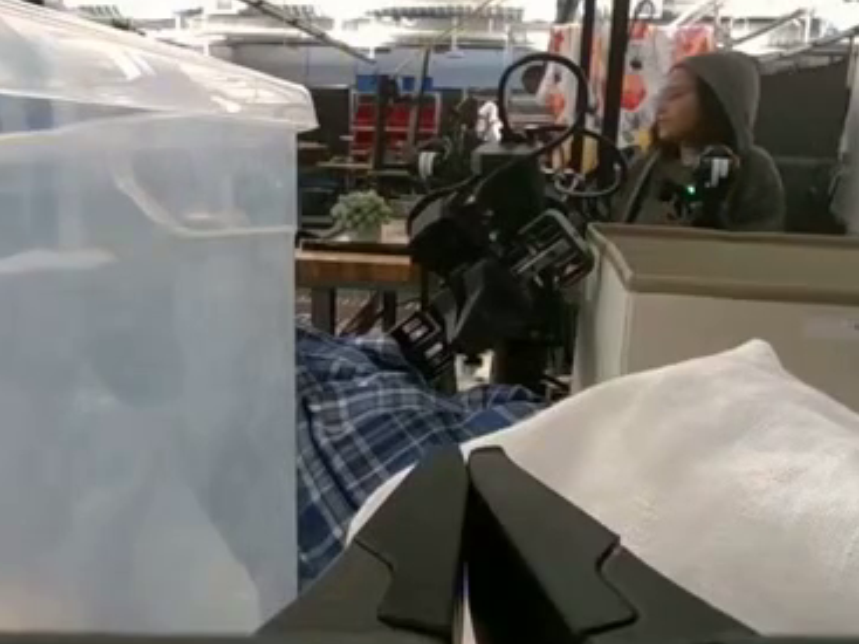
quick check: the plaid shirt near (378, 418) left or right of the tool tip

Left

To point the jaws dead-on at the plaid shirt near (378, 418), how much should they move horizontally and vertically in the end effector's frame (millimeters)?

Left by 26mm and down by 155mm

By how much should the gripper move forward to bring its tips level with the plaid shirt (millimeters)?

358mm

